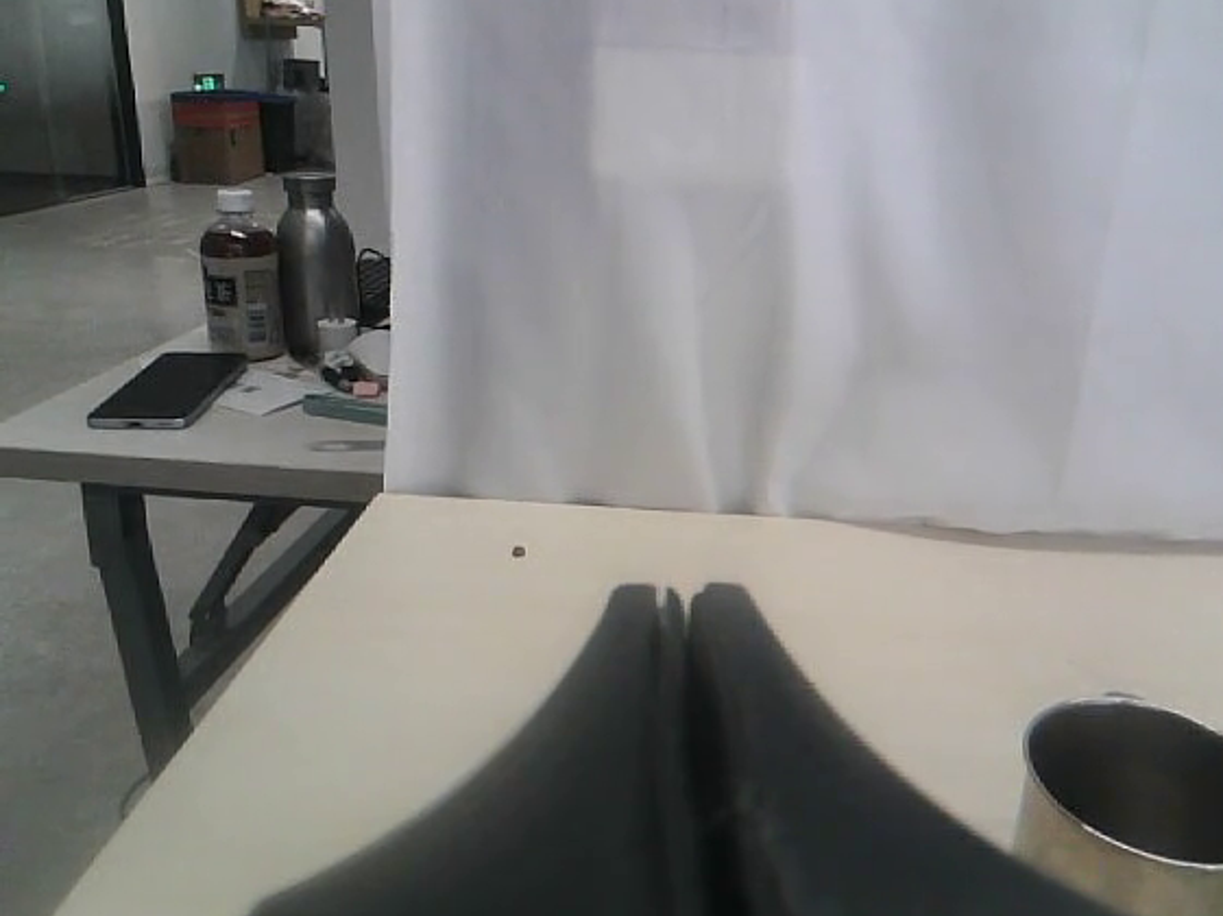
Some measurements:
- Between the dark phone near (x=171, y=391) and the mug near (x=1149, y=812), what's the distance?
A: 82.2cm
B: 39.8cm
- A: 82.2cm
- Hey, how wide's the brown bottle?
A: 7.0cm
B: 3.4cm
- A: 7.0cm
- What's the span of the brown bottle along its longest direction?
A: 9.0cm
B: 15.8cm
C: 28.0cm
- B: 15.8cm
